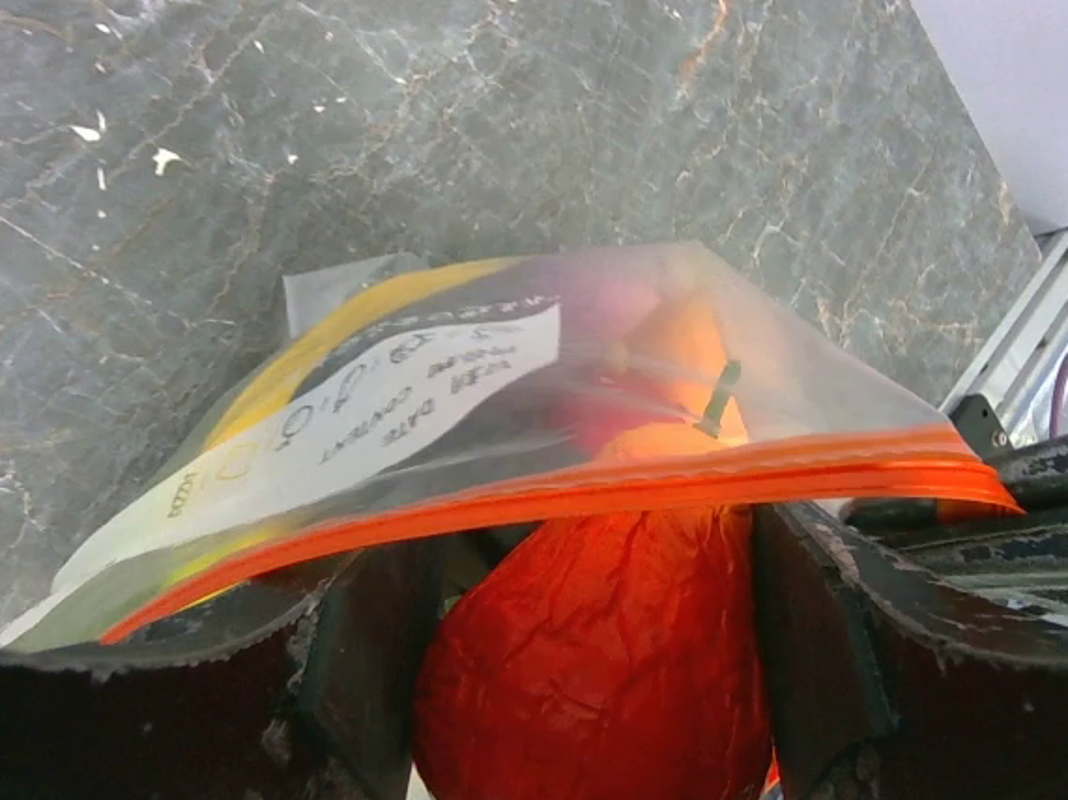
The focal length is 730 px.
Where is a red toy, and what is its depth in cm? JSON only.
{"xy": [593, 688], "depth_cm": 10.3}
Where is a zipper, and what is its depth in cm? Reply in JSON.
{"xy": [612, 488], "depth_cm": 9.1}
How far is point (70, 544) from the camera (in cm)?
24.7
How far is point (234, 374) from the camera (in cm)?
27.9
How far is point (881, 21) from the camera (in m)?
0.52
